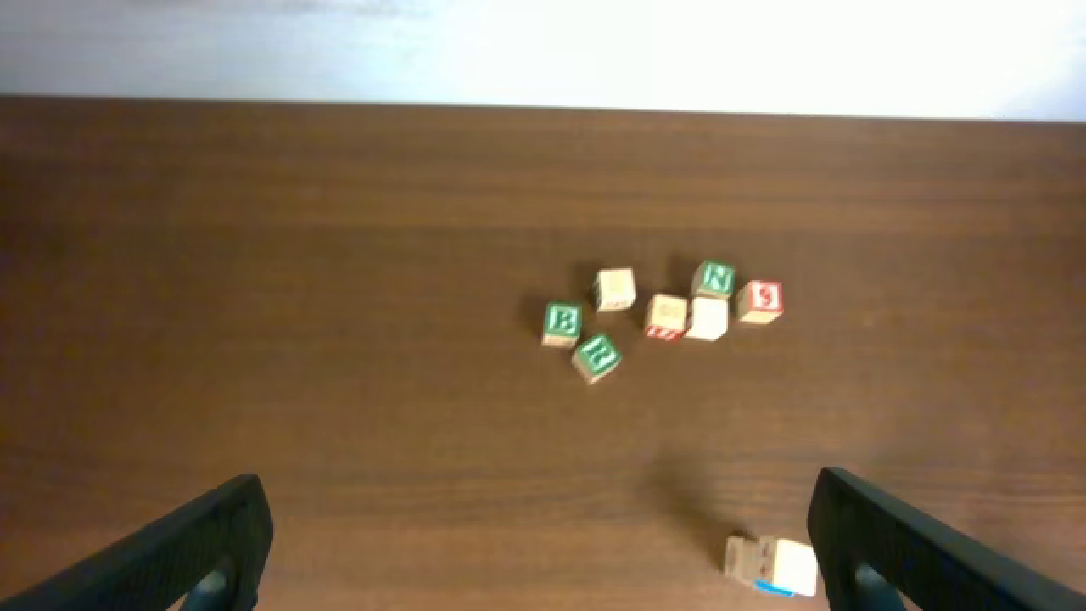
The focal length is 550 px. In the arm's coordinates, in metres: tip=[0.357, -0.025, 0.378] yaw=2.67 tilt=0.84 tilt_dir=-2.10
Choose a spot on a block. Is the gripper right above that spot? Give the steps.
Block: at (564, 319)
Spot straight below the gripper: (515, 525)
Offset right in the picture: about 0.038 m
Offset up in the picture: about 0.169 m
Picture right, in the arm's axes = (cos(yaw), sin(yaw)) = (cos(2.67), sin(2.67)) = (-0.891, 0.454)
Picture up, in the arm's axes = (-sin(yaw), cos(yaw)) = (-0.454, -0.891)
Move = offset right * picture right + offset up * picture up = 0.038 * (-0.891, 0.454) + 0.169 * (-0.454, -0.891) = (-0.111, -0.133) m
Target = tip + move = (0.357, -0.025) + (-0.111, -0.133) = (0.246, -0.158) m
Distance to move = sqrt((-0.111)^2 + (-0.133)^2) = 0.173 m
Lined up (within 0.02 m)? 0.173 >= 0.02, so no
